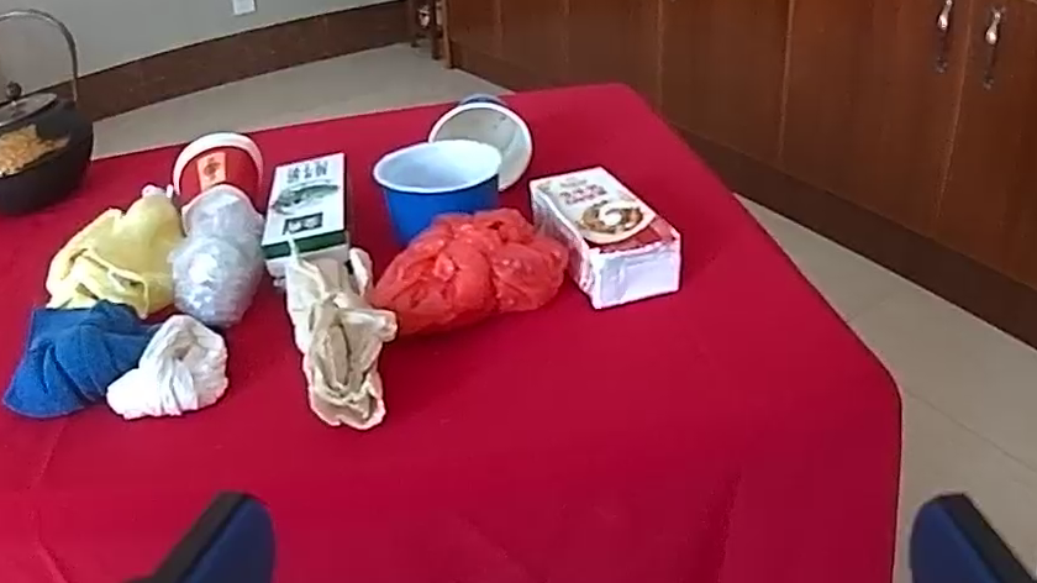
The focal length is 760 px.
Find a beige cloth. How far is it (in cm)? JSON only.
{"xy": [342, 336], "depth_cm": 33.7}
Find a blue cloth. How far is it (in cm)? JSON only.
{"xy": [74, 353], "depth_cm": 33.1}
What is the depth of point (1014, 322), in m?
1.13
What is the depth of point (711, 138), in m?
1.63
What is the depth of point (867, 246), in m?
1.36
